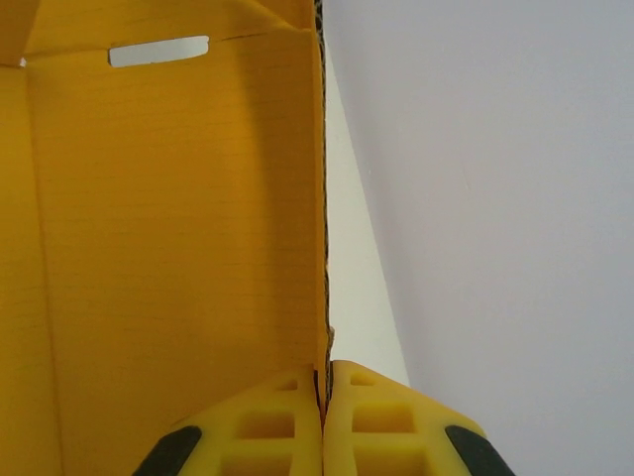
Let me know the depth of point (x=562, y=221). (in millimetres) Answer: 391
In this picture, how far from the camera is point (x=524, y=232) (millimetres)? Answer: 410
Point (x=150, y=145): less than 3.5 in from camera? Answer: No
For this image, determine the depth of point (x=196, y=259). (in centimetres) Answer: 13.0
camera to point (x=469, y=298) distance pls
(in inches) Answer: 17.7
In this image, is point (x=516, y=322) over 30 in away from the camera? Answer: No
